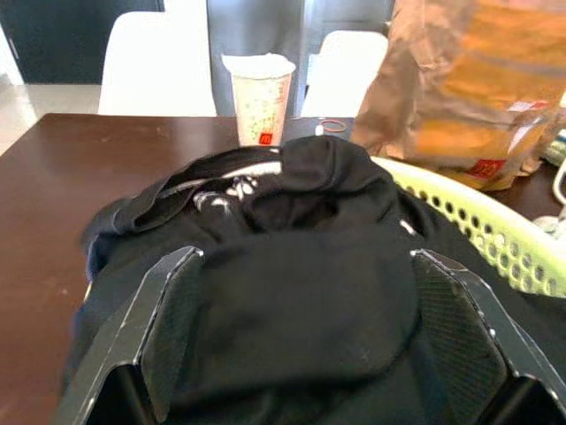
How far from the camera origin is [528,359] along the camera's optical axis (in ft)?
0.220

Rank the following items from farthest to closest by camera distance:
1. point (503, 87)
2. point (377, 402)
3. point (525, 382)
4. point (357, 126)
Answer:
1. point (357, 126)
2. point (503, 87)
3. point (377, 402)
4. point (525, 382)

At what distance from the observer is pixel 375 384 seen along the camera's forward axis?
4.64 inches

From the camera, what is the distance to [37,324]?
272mm

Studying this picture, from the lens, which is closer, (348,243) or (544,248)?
(348,243)

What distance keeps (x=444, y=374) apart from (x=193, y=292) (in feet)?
0.222

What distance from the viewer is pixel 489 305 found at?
0.258 ft

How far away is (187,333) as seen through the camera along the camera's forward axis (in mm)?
91

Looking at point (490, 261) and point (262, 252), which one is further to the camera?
point (490, 261)

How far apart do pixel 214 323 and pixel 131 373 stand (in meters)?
0.062

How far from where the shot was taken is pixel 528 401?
6.5cm

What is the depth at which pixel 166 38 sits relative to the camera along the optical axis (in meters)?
1.129

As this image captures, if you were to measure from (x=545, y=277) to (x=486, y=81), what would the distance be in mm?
180

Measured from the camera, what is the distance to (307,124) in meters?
0.601

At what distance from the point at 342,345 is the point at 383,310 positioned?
0.020 meters

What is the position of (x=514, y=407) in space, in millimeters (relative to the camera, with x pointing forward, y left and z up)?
(67, -43, -37)

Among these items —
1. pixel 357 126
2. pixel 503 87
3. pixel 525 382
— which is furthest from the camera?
pixel 357 126

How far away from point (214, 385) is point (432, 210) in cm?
13.7

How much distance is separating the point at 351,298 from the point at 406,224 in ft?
0.208

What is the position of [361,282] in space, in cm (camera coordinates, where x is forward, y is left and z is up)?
(13.9, -3.0, -2.7)

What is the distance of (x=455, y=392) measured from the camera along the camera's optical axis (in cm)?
8.2

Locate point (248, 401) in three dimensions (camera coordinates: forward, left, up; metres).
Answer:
(0.115, 0.011, -0.061)
